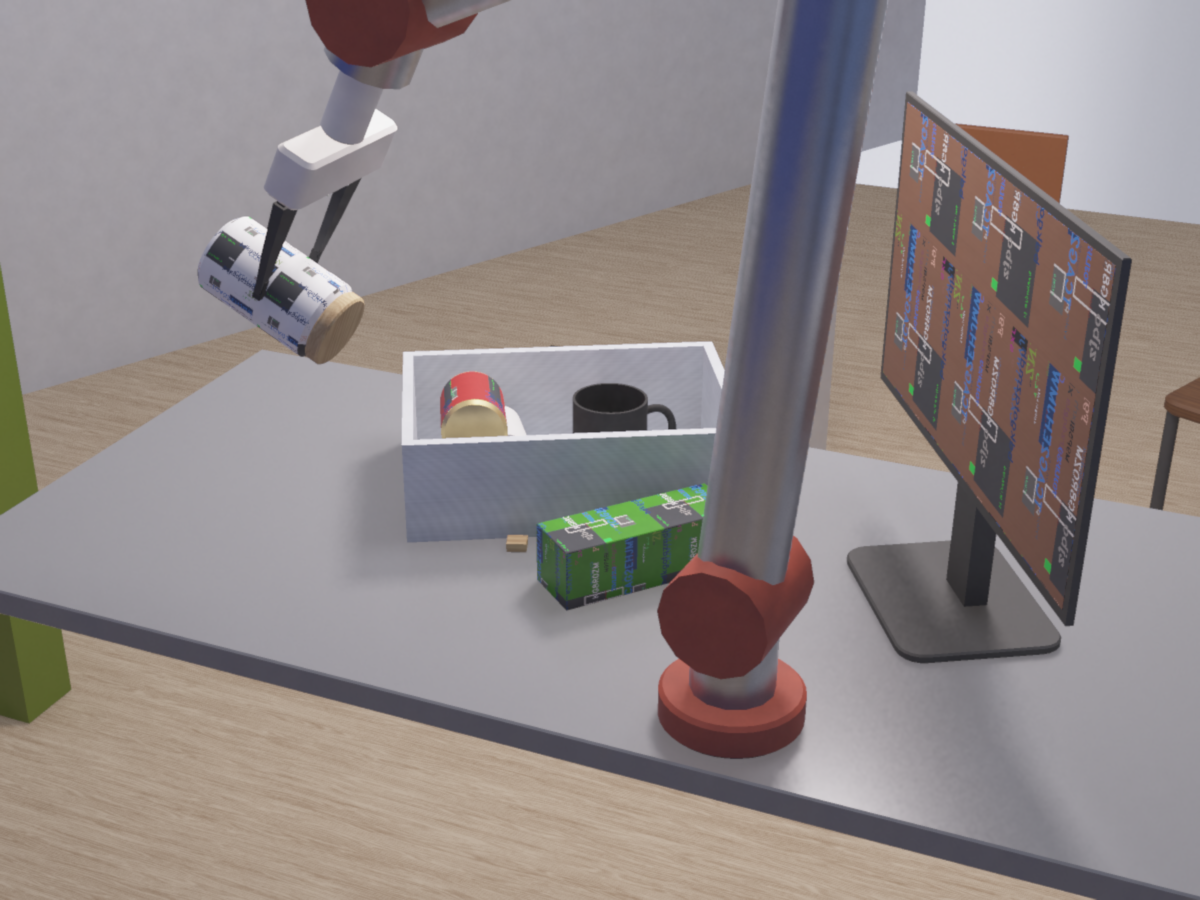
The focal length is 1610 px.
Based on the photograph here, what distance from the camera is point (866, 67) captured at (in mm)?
1176

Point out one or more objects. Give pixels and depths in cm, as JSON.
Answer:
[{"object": "block", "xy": [517, 543], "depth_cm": 175.7}, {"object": "can", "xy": [472, 407], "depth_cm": 176.1}]

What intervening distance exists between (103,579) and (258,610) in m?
0.186

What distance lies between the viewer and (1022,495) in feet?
4.761

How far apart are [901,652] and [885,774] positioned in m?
0.190

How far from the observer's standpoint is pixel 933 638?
62.73 inches

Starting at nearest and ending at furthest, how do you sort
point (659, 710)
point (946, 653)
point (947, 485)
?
point (659, 710), point (946, 653), point (947, 485)

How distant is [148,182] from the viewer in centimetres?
446.9

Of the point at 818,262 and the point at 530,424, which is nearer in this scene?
the point at 818,262

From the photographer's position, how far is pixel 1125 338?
15.861 feet

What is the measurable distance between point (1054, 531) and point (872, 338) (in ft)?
11.441

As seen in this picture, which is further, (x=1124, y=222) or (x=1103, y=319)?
(x=1124, y=222)

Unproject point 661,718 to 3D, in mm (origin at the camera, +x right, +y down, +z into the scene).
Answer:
(56, 245, 1468)

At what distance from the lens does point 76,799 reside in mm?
2855

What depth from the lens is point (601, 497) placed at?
1.780 meters

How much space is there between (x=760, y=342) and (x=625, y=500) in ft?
1.763

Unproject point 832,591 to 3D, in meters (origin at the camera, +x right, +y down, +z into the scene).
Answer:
(0.245, 0.149, 1.692)

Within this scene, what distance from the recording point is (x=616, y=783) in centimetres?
290.4
